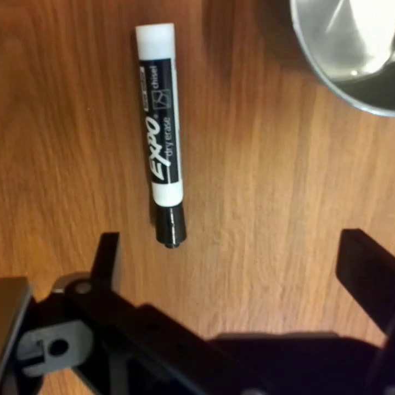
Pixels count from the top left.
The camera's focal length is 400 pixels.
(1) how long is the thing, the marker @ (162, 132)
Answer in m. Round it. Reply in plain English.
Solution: Probably 0.12 meters.
